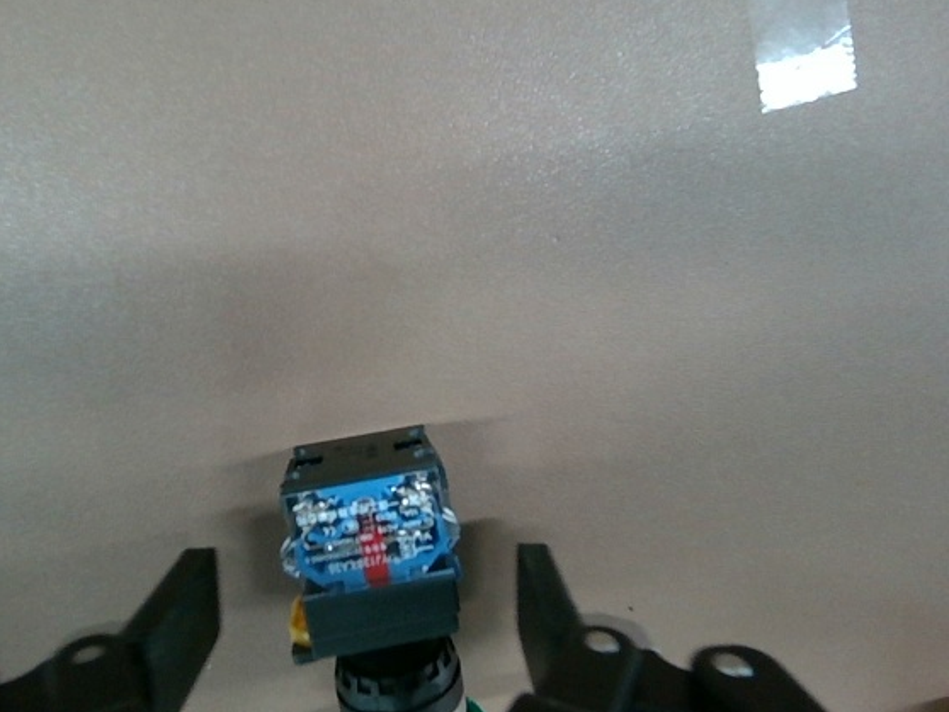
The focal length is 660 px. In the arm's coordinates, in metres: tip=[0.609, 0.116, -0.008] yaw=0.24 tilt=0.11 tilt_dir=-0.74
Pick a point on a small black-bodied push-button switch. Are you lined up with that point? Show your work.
Small black-bodied push-button switch: at (371, 563)
Where the gripper would land: (368, 572)
Gap right in the picture ~ 0.001 m
Gap up in the picture ~ 0.016 m
Picture right, in the arm's axes = (cos(yaw), sin(yaw)) = (cos(0.24), sin(0.24)) = (0.971, 0.238)
Picture up, in the arm's axes = (-sin(yaw), cos(yaw)) = (-0.238, 0.971)
Move = gap right * picture right + gap up * picture up = 0.001 * (0.971, 0.238) + 0.016 * (-0.238, 0.971) = (-0.003, 0.016) m
New position = tip + move = (0.609, 0.116) + (-0.003, 0.016) = (0.606, 0.132) m
Distance to move = sqrt((-0.003)**2 + 0.016**2) = 0.016 m
Lined up (within 0.02 m)? 0.016 < 0.02, so yes
